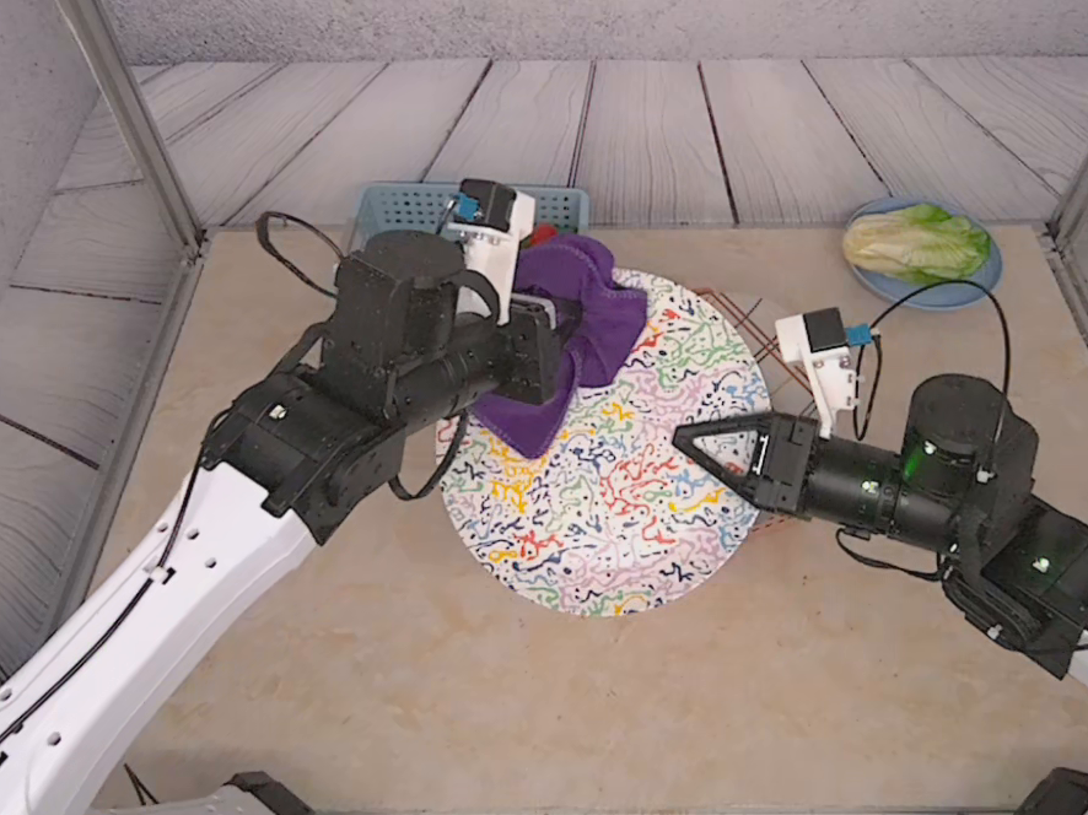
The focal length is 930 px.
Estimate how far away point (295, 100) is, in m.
1.12
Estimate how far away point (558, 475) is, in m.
0.69
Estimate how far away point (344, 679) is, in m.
0.86
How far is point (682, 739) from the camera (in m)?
0.83
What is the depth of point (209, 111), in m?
1.13
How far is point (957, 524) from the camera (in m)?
0.57
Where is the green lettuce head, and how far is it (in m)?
(931, 244), 1.131 m
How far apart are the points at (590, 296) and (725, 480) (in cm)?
16.2
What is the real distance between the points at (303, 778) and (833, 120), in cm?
91.3
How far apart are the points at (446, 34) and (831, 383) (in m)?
0.64
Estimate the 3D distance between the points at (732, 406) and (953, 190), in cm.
72.3
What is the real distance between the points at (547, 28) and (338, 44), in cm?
24.2
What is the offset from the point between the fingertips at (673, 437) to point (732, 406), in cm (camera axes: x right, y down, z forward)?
4.3, -2.2, 0.0
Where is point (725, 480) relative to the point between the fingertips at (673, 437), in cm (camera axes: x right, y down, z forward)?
3.2, 2.4, -3.5
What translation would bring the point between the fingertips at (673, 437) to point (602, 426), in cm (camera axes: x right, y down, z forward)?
-5.1, -0.5, 1.9
